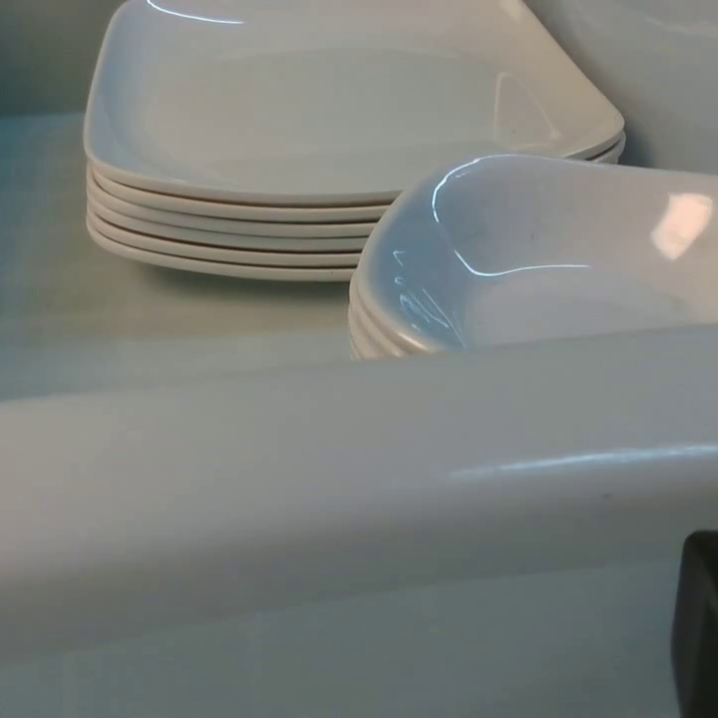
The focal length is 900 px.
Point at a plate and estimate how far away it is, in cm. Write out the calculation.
Pixel: (293, 103)
Edge pixels: (89, 103), (610, 103)
Size in pixels = 610 - 89 = 521 px
Physical size ≈ 24.4 cm
Distance = focal length * physical size / size in pixels = 900 * 24.4 / 521 = 42.1 cm
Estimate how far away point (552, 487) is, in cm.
11.9
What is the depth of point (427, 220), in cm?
26.5
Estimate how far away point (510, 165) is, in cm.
28.5
